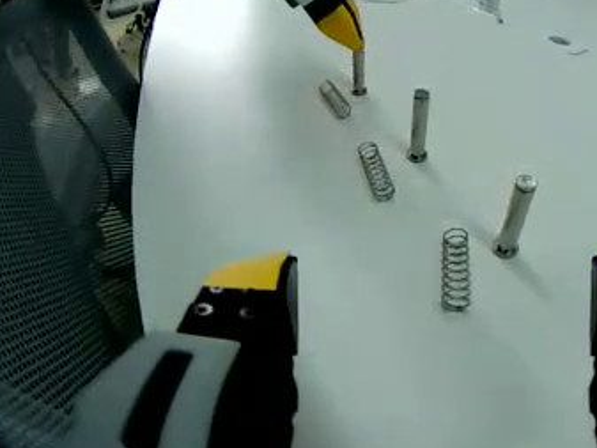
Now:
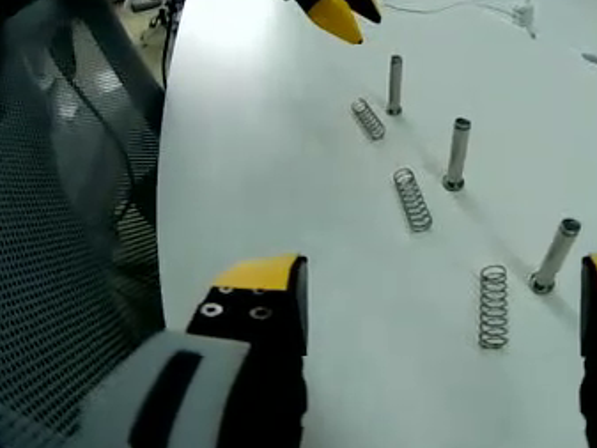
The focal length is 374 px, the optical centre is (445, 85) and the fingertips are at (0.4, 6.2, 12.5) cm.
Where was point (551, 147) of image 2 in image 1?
[516, 122]
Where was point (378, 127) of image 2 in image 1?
[345, 106]
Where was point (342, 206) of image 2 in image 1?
[309, 180]
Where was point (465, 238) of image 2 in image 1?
[427, 205]
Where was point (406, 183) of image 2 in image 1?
[370, 155]
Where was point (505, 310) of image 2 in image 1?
[468, 273]
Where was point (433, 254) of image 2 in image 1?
[397, 221]
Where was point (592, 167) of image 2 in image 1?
[557, 139]
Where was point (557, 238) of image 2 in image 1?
[514, 197]
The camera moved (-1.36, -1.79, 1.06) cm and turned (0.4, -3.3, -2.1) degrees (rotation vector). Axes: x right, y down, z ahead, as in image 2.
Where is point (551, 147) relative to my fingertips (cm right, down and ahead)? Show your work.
Match in image 1: (516, 122)
Lens distortion: too large to triangulate
Depth ≈ 34.5 cm
Right of the camera ≈ 10.2 cm
Down from the camera ≈ 6.0 cm
From the fingertips = (right, down, depth) - fingertips = (10.2, 6.0, 34.5) - (0.4, 6.2, 12.5) = (9.8, -0.2, 22.0) cm
Between the fingers? no
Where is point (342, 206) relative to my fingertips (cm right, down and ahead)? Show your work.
Match in image 1: (309, 180)
Lens distortion: small
Without the rotation = (309, 180) rotated by (-0.4, 3.3, 2.1) degrees = (329, 176)
Parallax in y = 176 - 206 = -30 px
Pixels from centre = 176 - 85 = 91 px
Depth = (focal length · move down - pixels from centre · move ahead) / parallax = (374 · (-1.79) - 91 · 1.06) / (-30) = (-669.46 - 96.46) / (-30) = -765.92 / (-30) = 25.5 cm
Right of the camera ≈ -7.5 cm
Down from the camera ≈ 8.8 cm
From the fingertips = (right, down, depth) - fingertips = (-7.5, 8.8, 25.5) - (0.4, 6.2, 12.5) = (-7.9, 2.6, 13.0) cm
Between the fingers? no
